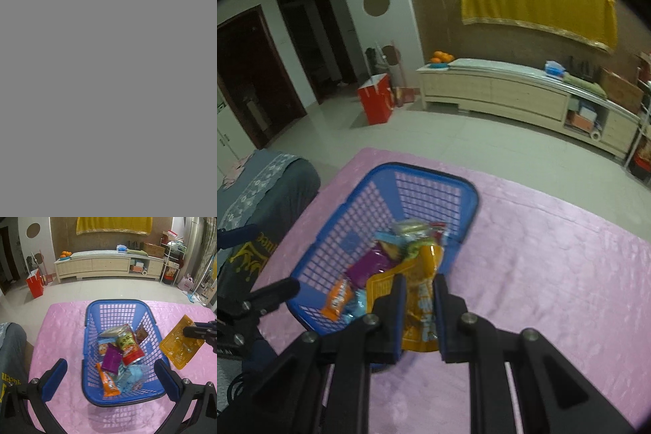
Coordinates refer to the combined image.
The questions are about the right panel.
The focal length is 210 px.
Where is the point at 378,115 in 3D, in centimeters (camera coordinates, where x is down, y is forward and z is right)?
(-78.1, 138.0, -40.9)

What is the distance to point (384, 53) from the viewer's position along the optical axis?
52.99 inches

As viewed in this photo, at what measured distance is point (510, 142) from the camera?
1123mm

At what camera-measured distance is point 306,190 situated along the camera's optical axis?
2.078 feet

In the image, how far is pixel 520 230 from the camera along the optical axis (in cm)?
34.4

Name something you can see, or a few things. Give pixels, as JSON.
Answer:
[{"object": "yellow snack pack", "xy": [417, 318]}]

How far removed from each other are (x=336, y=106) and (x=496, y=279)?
2.43 metres

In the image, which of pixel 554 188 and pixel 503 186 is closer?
pixel 503 186

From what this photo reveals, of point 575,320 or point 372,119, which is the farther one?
point 372,119

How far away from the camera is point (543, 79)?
89.7cm

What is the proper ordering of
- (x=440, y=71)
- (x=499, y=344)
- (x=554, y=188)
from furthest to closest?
(x=440, y=71) > (x=554, y=188) > (x=499, y=344)

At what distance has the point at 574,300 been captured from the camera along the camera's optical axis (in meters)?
0.26

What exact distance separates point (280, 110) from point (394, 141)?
7.216ft

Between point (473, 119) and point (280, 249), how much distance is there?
1.35 metres

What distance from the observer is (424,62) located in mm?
1383

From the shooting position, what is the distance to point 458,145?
1.16m

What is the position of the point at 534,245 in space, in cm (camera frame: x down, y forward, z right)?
(4.7, 32.5, 17.5)

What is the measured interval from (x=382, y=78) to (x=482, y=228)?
4.844 feet
